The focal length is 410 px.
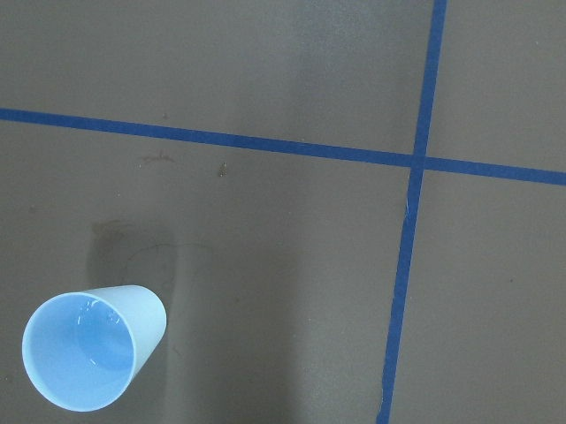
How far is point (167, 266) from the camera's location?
34.1cm

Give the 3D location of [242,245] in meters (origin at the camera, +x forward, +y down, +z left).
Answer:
(0.336, 0.029, 0.033)

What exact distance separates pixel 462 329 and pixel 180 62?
314mm

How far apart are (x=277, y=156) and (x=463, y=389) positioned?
239mm

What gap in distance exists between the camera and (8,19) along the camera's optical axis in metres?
0.349

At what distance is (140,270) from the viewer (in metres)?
0.343

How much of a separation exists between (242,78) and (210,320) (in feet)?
0.662

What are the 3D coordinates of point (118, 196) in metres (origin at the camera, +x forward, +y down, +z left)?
(0.343, -0.012, 0.138)

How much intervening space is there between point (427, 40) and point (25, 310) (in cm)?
40.5

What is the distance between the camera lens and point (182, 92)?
0.338 meters

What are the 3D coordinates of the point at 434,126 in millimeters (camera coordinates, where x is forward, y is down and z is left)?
(323, -66, -120)

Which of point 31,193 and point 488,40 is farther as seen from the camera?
point 31,193

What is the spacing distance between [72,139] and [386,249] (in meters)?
0.278

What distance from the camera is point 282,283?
334mm

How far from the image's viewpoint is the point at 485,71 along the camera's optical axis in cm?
31.9

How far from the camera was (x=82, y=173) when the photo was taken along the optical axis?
345 millimetres

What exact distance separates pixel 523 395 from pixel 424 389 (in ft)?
0.250

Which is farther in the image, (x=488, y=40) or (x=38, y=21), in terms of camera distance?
(x=38, y=21)

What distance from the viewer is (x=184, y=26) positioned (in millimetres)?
337

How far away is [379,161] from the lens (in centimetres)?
32.7
